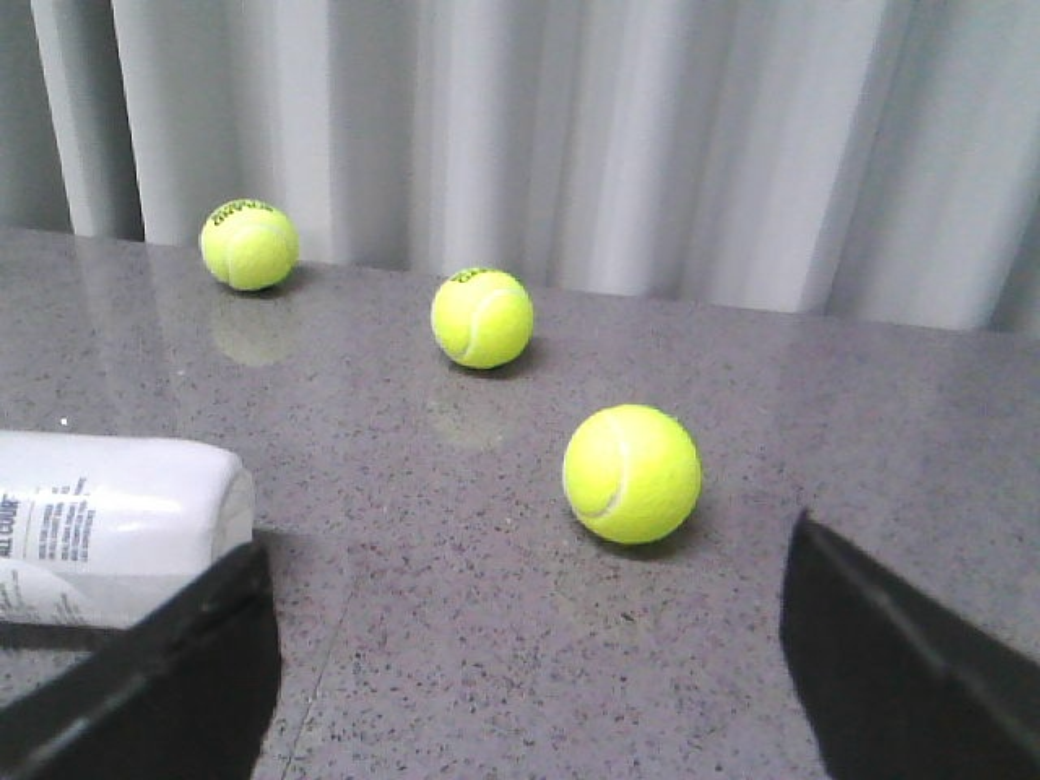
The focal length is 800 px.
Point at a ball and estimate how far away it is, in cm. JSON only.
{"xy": [629, 459], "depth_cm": 36.9}
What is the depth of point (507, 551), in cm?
38.8
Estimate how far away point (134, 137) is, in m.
0.65
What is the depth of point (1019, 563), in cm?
41.4
